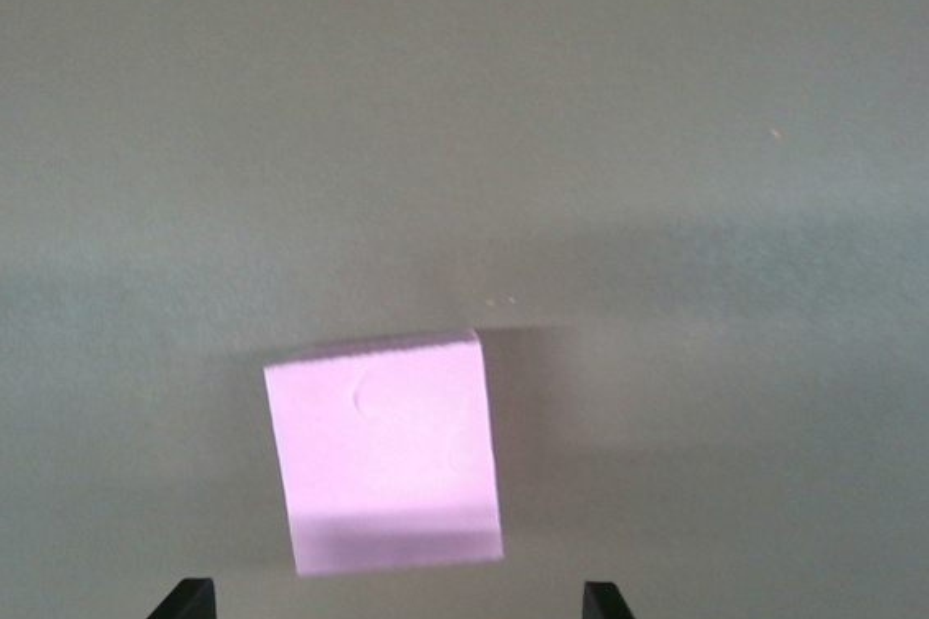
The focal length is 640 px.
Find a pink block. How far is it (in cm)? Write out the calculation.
Location: (379, 421)
Endpoints: (372, 343), (394, 567)
Apparent size = √((394 − 372)² + (567 − 343)²) = 225 px
Actual size ≈ 6.5 cm
Depth = focal length × actual size / apparent size = 640 × 6.5 / 225 = 18.5 cm
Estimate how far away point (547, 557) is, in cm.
24.3
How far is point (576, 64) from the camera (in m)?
0.22
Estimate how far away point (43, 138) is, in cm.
22.7
